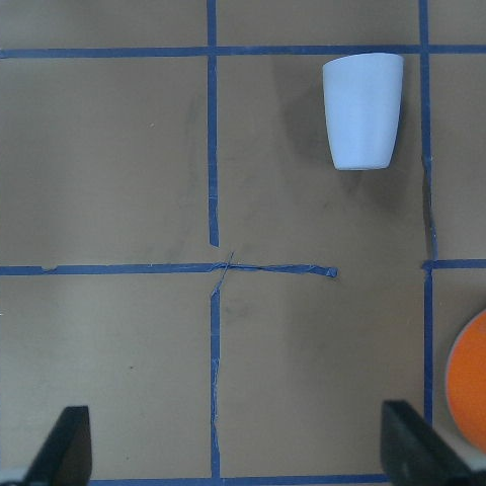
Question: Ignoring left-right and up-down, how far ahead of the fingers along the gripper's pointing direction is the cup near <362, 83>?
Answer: approximately 31.0 centimeters

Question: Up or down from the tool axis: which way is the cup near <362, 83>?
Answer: up

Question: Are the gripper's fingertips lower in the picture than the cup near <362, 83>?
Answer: yep

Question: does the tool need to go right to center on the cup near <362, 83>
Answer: yep

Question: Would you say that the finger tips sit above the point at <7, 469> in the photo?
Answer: yep

